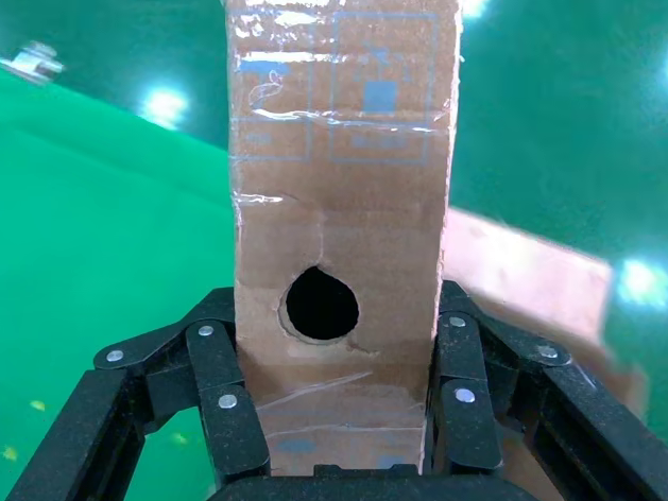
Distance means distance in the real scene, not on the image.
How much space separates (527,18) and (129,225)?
23.31 inches

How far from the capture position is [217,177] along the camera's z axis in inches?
23.20

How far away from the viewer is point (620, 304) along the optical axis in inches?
22.80

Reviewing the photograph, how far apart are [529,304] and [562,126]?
24.2 cm

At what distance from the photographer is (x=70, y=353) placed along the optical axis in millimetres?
561

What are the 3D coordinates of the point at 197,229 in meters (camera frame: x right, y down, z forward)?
(-0.176, -0.026, 0.585)

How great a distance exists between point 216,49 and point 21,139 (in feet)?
0.923

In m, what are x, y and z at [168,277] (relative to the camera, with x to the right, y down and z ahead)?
(-0.210, 0.034, 0.577)

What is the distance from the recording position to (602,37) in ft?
2.071

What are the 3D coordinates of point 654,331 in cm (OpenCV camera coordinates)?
(38.9, 9.9, 57.8)

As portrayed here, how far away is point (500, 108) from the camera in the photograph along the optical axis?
61.4 cm

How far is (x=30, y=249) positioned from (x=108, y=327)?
5.61 inches

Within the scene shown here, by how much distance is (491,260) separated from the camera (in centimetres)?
55.7

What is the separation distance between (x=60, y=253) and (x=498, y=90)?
1.983 feet

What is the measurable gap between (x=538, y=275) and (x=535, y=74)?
26.9cm

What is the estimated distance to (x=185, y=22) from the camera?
62.0 cm

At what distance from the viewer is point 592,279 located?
57.1cm

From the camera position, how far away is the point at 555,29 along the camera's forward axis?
0.631m
